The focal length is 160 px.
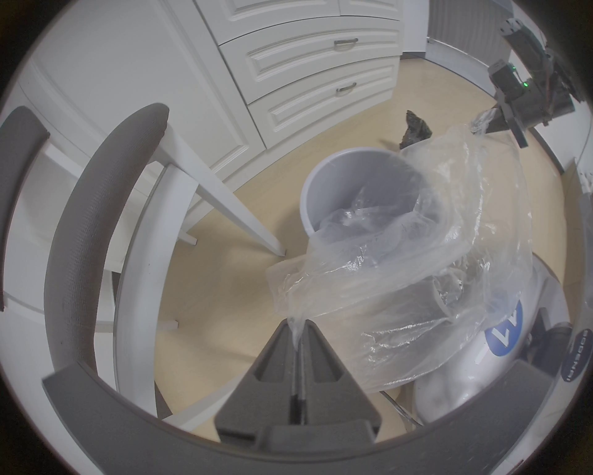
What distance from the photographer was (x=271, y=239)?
1.217ft

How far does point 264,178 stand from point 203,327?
58.2 centimetres

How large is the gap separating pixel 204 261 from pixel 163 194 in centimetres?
48.5

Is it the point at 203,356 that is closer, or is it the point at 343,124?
the point at 203,356

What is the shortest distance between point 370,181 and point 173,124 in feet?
1.624

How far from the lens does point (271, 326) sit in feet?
1.358

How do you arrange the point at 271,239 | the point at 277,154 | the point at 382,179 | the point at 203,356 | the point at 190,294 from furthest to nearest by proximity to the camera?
the point at 277,154
the point at 190,294
the point at 203,356
the point at 271,239
the point at 382,179

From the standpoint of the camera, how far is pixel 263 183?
0.586 m

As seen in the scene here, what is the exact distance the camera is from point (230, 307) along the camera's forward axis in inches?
17.93

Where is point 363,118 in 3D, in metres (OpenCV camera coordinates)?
(0.314, -0.559, 0.607)

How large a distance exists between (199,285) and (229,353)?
250 mm

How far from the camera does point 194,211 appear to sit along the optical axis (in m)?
0.546

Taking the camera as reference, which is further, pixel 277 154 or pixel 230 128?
pixel 277 154

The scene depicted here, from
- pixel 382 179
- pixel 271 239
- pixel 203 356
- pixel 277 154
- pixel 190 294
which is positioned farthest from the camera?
pixel 277 154

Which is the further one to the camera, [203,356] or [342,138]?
[342,138]

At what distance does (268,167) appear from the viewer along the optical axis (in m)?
0.607

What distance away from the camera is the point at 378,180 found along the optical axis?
0.297 m

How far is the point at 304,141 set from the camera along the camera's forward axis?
60.5 cm

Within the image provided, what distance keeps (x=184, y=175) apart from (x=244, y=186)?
1.635ft

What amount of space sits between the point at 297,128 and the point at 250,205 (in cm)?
34.0

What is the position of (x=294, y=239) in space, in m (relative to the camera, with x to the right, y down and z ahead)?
(-0.006, 0.003, 0.487)

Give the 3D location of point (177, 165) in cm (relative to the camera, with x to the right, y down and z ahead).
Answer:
(-11.5, -7.1, 12.5)

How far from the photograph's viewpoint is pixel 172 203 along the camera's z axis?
125 mm
